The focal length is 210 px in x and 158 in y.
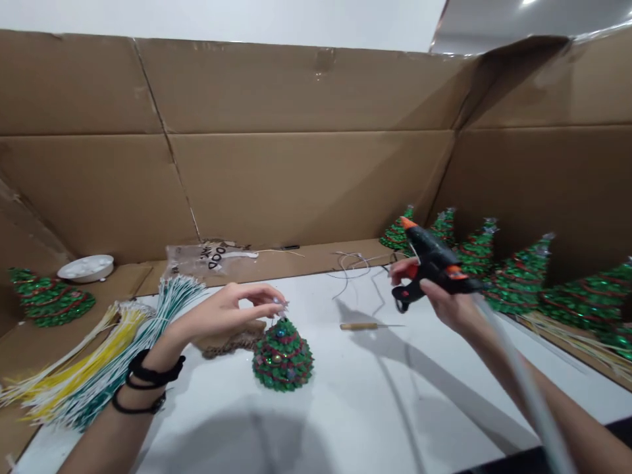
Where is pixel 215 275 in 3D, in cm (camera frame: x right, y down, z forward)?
(-27.9, 14.3, 53.3)

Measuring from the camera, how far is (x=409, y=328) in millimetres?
463

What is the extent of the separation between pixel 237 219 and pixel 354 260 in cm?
38.9

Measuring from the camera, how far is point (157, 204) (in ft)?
1.514

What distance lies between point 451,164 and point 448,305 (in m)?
0.630

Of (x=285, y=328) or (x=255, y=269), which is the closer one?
(x=285, y=328)

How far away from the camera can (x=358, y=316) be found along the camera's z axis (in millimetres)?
475

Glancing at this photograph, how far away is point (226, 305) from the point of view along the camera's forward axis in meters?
0.221

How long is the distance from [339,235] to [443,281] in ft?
1.744

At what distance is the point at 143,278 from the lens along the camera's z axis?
480mm

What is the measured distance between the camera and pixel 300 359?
0.975 ft

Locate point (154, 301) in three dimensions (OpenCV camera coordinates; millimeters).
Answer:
(-380, 205, 425)

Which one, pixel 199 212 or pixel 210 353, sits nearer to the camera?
pixel 210 353

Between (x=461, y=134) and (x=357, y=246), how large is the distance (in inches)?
18.99

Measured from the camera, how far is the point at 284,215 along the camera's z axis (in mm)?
638

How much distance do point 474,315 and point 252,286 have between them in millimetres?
234

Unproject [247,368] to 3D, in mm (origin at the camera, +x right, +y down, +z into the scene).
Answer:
(-117, 295, 335)

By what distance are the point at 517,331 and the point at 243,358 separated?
21.21 inches

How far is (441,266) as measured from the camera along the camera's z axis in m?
0.244

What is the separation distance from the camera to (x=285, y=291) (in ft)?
1.721

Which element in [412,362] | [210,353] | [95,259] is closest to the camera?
[210,353]

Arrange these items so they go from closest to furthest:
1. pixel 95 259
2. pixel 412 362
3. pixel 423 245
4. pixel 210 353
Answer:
pixel 423 245 < pixel 210 353 < pixel 412 362 < pixel 95 259
